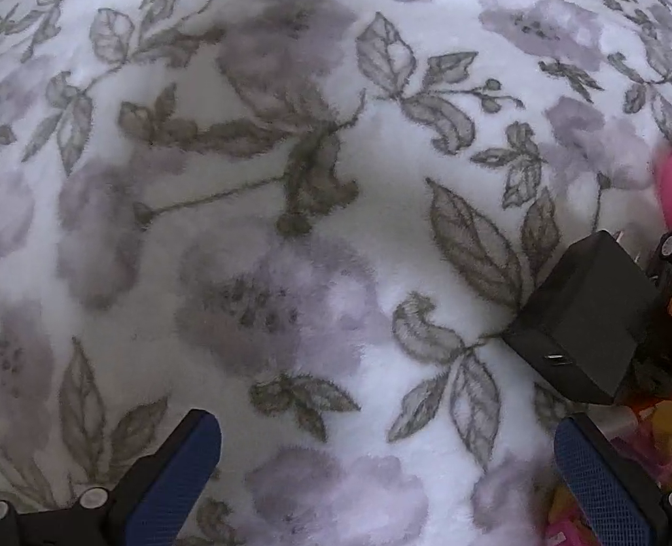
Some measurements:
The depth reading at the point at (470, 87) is 16 centimeters.
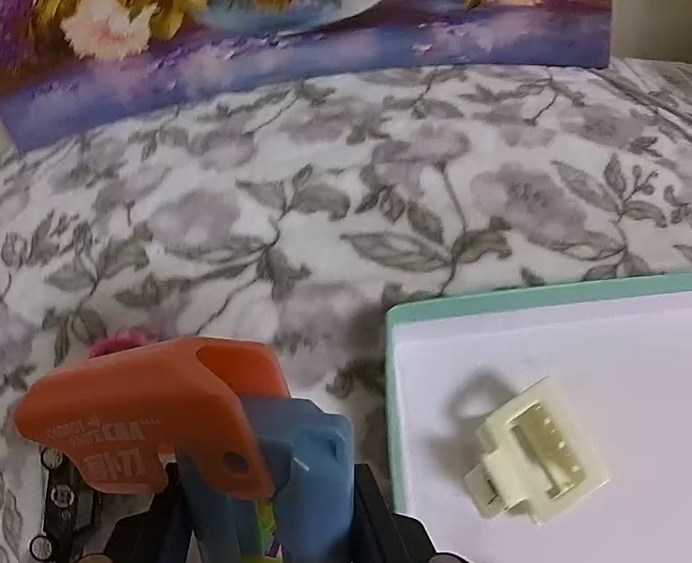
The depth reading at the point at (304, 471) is 9 centimeters.
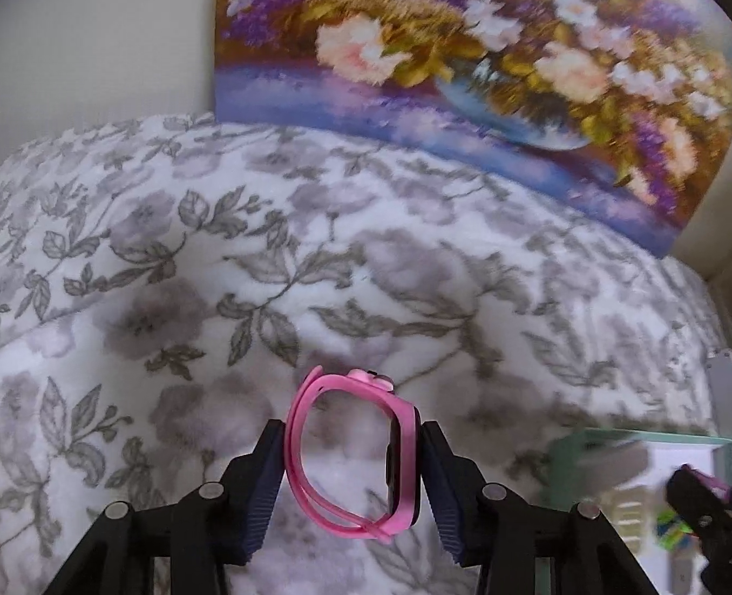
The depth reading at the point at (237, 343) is 18 centimeters.
